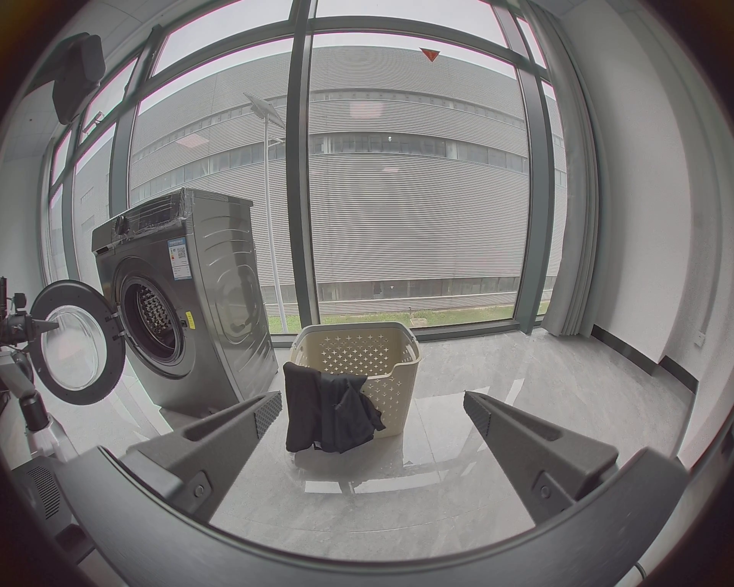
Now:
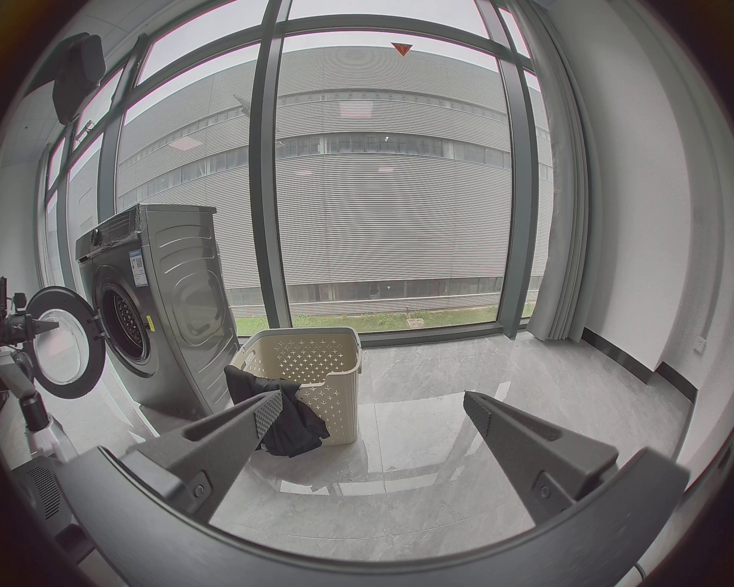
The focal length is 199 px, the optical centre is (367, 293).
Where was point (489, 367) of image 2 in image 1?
[511, 360]
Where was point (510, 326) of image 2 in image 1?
[526, 322]
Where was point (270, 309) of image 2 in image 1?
[302, 306]
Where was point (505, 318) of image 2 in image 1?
[521, 315]
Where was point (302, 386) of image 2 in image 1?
[368, 379]
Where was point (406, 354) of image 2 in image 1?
[434, 350]
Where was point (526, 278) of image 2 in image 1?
[542, 278]
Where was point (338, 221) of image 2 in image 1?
[371, 220]
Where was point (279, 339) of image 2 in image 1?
[326, 335]
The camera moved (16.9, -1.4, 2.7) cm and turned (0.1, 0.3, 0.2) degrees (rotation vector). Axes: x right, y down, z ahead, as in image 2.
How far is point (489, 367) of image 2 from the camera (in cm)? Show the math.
Same point in image 1: (511, 360)
Lens distortion: too large to triangulate
Estimated depth ~ 93.2 cm
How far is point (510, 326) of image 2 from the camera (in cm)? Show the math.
Same point in image 1: (526, 322)
Lens distortion: too large to triangulate
Estimated depth ~ 115.8 cm
